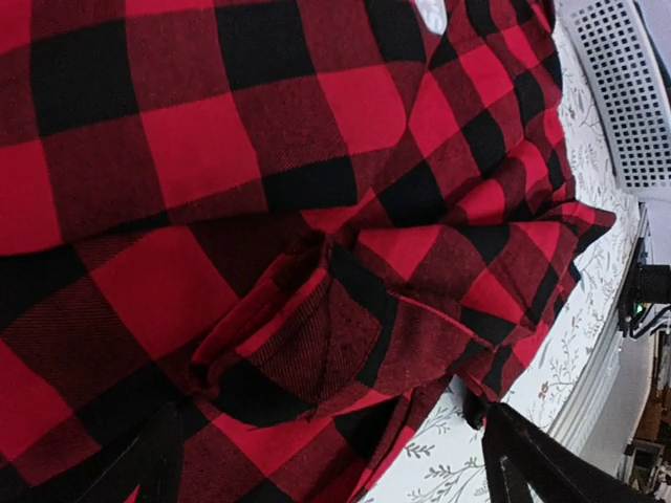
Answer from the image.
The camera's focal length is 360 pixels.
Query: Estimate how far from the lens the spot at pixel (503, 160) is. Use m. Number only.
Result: 0.220
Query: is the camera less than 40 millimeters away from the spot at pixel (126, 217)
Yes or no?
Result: no
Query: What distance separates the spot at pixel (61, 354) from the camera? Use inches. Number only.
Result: 3.7
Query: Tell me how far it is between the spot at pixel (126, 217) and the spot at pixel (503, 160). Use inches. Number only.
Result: 8.8
